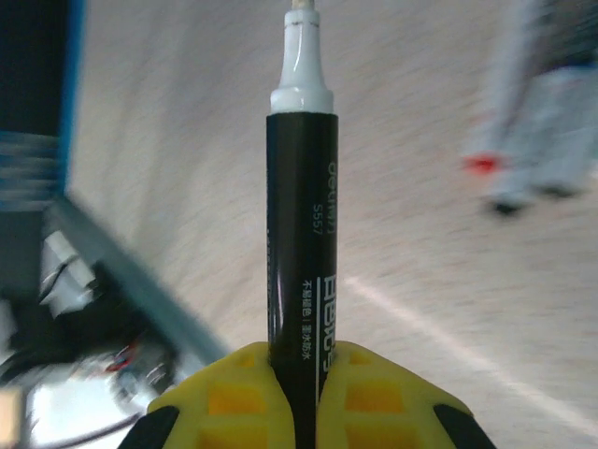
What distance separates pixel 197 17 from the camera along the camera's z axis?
0.321 meters

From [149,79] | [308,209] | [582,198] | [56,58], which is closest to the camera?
[308,209]

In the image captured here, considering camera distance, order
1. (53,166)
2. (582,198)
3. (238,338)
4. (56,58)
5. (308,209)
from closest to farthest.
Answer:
(308,209)
(582,198)
(238,338)
(56,58)
(53,166)

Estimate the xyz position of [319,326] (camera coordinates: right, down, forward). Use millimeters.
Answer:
(4, 20, 73)

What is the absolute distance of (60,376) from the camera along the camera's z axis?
0.361 metres

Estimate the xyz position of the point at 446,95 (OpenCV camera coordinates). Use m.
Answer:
(0.076, -0.069, 0.190)

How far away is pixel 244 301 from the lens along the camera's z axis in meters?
0.304

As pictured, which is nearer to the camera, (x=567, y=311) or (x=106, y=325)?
(x=567, y=311)

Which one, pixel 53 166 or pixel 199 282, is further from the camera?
pixel 53 166

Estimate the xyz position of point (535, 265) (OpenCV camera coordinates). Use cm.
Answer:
(11.0, 1.7, 16.9)

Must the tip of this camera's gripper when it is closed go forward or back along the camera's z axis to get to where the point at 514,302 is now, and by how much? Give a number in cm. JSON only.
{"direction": "forward", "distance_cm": 8.3}

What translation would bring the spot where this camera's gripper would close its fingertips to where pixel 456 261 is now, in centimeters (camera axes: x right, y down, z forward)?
(8.1, -1.7, 9.9)

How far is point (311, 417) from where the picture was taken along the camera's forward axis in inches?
2.87

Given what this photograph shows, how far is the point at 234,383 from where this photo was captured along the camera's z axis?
0.071 metres

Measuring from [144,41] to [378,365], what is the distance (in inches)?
16.61

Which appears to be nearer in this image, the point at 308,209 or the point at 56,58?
the point at 308,209

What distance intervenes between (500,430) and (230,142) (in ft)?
0.866

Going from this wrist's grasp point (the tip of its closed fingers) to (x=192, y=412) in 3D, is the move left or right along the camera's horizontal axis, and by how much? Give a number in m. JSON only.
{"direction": "left", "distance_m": 0.019}

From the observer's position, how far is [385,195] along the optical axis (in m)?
0.216

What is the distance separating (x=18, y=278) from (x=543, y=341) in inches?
30.05

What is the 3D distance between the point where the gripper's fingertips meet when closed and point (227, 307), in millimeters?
238

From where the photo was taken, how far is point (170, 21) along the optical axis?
350 millimetres

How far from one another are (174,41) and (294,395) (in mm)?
371

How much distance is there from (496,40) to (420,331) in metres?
0.155

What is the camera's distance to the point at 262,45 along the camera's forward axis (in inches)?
10.74

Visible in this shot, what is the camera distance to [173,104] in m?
0.354

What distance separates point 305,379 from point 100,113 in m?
0.501
